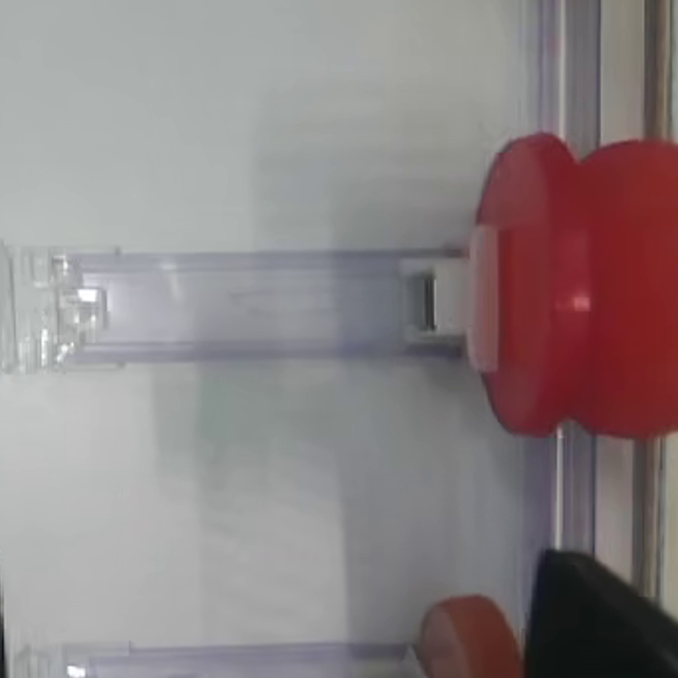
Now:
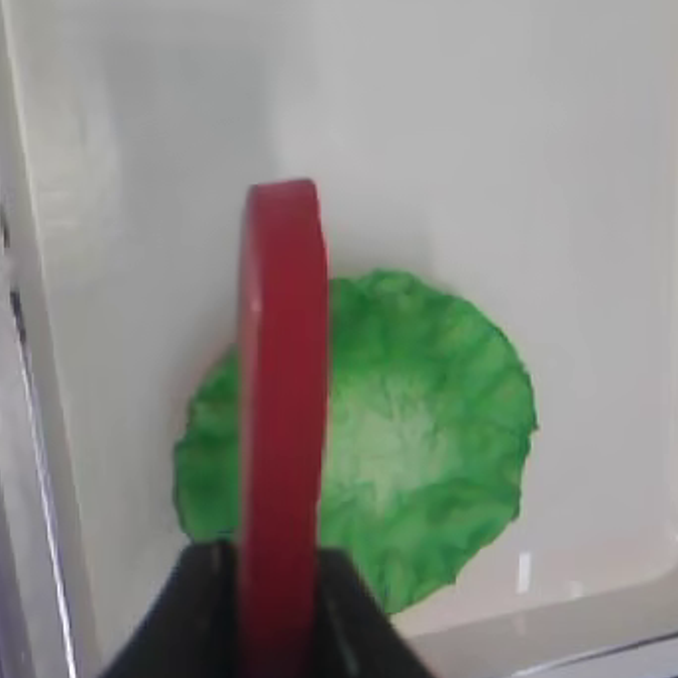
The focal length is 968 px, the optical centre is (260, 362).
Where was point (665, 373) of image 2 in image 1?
out of view
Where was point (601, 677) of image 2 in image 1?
out of view
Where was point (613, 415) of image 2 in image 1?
out of view
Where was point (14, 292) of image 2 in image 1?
hidden
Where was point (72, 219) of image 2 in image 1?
out of view
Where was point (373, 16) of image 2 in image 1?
out of view
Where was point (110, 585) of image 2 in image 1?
out of view
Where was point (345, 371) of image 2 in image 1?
out of view
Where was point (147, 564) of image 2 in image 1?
out of view
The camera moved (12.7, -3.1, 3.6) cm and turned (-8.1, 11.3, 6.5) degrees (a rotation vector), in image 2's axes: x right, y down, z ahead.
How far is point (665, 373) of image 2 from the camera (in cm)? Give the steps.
Match in image 1: out of view, so can't triangulate
Estimated depth ≈ 36.5 cm
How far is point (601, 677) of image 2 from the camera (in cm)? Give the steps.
Match in image 1: out of view, so can't triangulate
Estimated depth ≈ 37.0 cm
